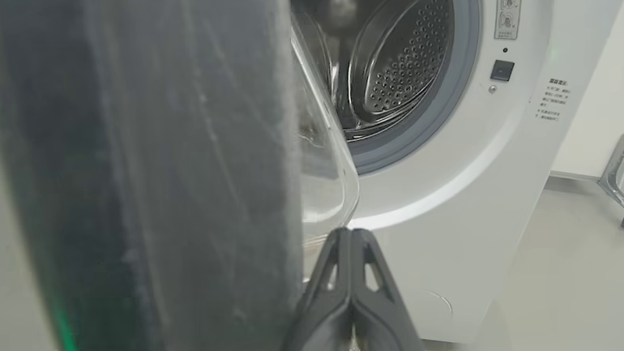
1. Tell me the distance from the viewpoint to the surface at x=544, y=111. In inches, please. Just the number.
17.4
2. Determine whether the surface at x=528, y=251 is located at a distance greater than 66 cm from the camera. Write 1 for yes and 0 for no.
1
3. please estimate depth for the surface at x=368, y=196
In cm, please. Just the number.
54.1
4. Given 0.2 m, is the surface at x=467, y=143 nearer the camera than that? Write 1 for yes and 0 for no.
0
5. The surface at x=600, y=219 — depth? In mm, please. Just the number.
1079
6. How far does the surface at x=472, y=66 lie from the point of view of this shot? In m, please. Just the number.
0.449
